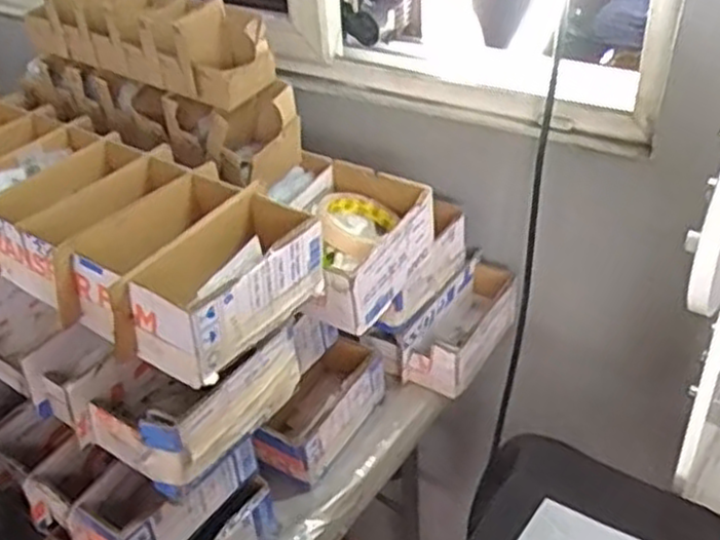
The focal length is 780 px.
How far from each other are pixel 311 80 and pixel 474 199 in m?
0.269

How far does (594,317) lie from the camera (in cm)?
98.0

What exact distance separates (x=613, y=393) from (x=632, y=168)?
304 millimetres

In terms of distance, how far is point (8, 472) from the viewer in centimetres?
72.3

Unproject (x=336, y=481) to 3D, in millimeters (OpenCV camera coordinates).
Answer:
(-26, 234, 857)

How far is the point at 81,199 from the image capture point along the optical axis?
72.4 centimetres

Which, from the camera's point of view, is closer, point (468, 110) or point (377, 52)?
point (468, 110)

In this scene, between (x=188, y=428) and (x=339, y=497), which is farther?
(x=339, y=497)

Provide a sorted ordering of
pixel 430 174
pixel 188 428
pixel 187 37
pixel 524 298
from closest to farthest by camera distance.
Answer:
pixel 188 428, pixel 187 37, pixel 524 298, pixel 430 174

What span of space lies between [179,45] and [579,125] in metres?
0.431

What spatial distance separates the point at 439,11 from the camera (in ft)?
3.578

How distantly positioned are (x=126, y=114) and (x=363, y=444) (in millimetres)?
478

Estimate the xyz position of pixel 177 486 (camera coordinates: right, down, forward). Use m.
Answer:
(-0.148, 0.176, 0.624)

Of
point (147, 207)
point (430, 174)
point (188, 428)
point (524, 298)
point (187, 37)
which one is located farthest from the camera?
point (430, 174)

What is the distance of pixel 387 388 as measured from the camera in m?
0.932

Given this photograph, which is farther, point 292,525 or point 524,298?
point 524,298

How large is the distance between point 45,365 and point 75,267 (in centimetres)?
11.4

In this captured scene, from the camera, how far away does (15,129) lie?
89.3 cm

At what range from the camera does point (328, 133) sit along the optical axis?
1102 millimetres

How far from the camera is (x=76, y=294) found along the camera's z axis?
65.6 cm

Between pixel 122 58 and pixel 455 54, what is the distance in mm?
474

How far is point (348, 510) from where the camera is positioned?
82.9 cm

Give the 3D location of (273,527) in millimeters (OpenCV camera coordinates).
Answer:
(-87, 260, 783)
